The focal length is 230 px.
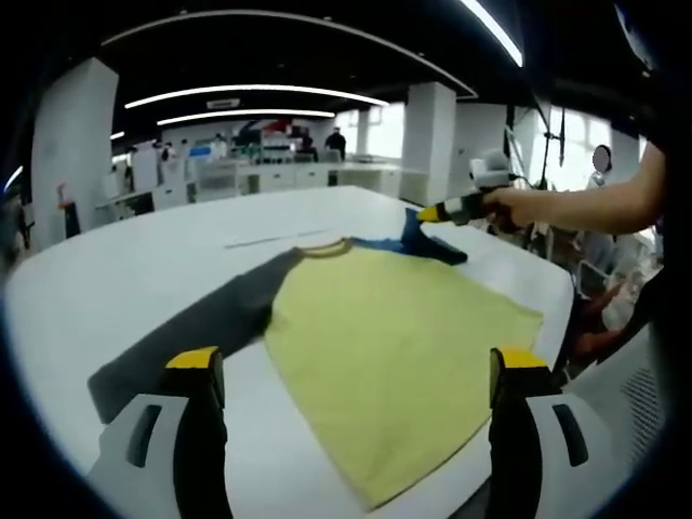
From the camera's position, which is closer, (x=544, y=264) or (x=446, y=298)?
(x=446, y=298)

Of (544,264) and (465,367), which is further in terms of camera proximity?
(544,264)

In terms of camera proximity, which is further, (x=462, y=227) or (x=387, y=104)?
(x=387, y=104)

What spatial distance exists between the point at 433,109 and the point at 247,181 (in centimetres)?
350.1

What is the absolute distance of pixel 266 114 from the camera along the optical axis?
4.983 metres

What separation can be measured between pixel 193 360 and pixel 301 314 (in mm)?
215

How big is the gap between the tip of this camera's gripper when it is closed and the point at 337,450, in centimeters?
10.6

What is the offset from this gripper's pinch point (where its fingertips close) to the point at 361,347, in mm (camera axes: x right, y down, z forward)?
(9, 54, 118)

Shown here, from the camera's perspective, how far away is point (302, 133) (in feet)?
16.174

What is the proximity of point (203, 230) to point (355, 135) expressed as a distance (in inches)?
237.96

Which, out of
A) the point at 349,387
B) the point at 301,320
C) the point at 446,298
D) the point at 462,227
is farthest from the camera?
the point at 462,227

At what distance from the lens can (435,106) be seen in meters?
3.448

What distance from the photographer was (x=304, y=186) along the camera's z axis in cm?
247.1

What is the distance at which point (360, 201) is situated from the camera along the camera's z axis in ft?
2.998

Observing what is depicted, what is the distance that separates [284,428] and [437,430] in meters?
0.132

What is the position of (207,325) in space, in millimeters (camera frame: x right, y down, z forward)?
(-192, 93, 242)

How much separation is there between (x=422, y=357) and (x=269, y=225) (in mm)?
529

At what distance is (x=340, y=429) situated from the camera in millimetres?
150

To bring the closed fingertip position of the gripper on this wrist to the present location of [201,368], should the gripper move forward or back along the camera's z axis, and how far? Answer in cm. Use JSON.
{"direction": "back", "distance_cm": 5.3}

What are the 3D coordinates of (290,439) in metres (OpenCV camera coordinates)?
(-0.054, 0.152, 0.137)

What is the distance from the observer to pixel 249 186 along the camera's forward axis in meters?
2.210

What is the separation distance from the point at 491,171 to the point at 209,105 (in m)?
6.243

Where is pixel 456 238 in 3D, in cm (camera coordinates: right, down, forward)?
(28.5, -4.5, 60.3)

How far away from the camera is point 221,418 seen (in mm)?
61

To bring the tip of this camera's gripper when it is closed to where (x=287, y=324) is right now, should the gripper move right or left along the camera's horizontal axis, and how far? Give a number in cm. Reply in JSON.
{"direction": "left", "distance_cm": 8.2}

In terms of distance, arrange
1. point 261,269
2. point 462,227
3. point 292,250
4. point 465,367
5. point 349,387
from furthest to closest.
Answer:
point 462,227, point 292,250, point 261,269, point 465,367, point 349,387

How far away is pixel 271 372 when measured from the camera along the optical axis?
202mm
